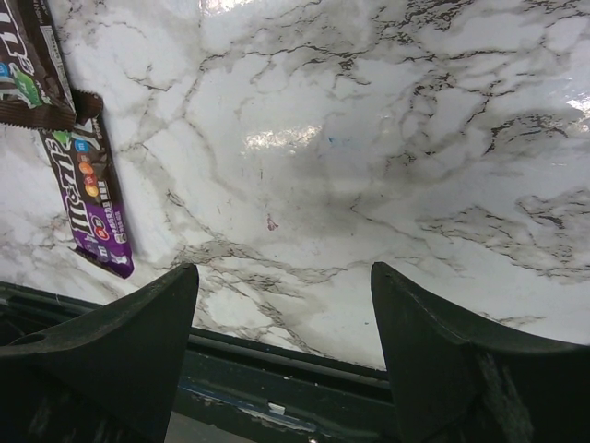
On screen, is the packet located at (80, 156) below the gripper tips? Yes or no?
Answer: No.
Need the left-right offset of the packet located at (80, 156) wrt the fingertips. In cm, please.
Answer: For the packet located at (80, 156): 12.8cm left.
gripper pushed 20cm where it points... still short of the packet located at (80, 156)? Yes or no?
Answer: no
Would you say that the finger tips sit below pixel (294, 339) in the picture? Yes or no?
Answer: No.
